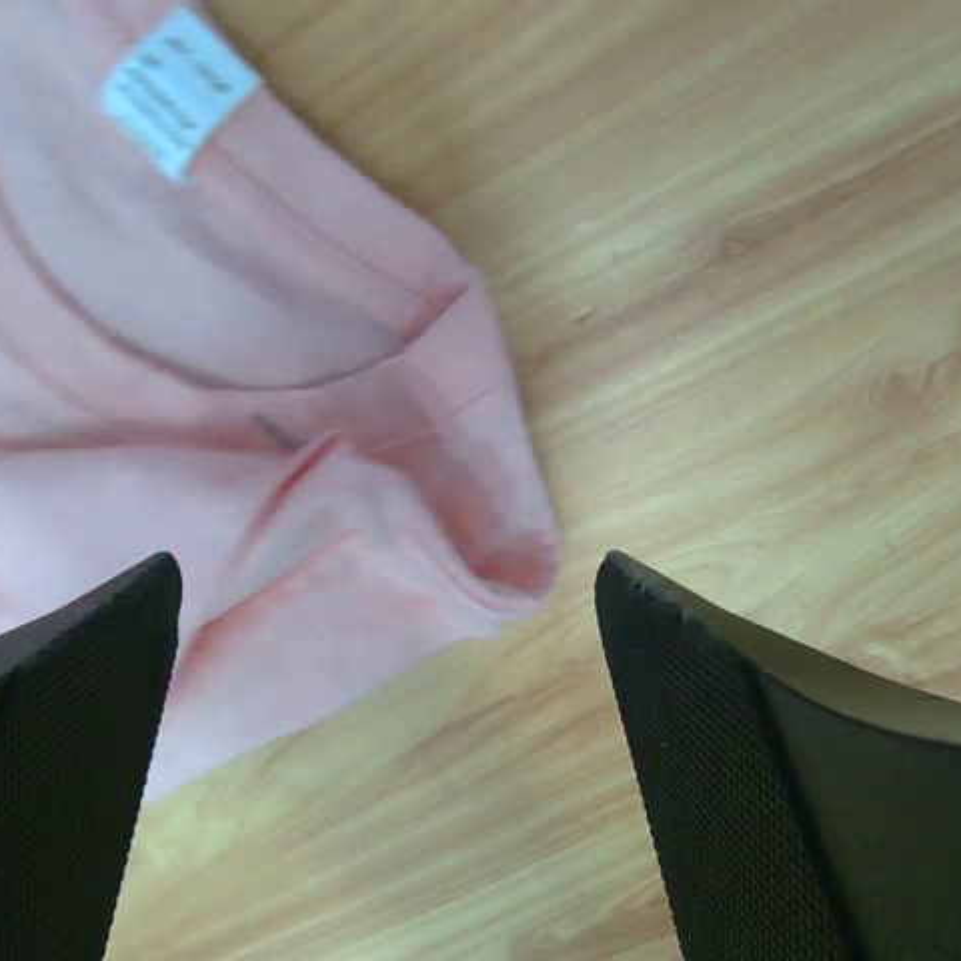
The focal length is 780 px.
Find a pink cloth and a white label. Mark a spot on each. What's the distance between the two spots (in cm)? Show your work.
Pink cloth: at (55, 361), depth ≈ 20.8 cm
White label: at (179, 81), depth ≈ 17.6 cm
Offset across the image ≈ 7.3 cm
Depth offset = 20.8 - 17.6 = 3.2 cm
Straight-line distance = sqrt(offset across the image^2 + depth offset^2) = sqrt(7.3^2 + 3.2^2) = 8.0 cm
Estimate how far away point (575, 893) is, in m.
0.258
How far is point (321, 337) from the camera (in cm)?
20.2
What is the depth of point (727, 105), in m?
0.182
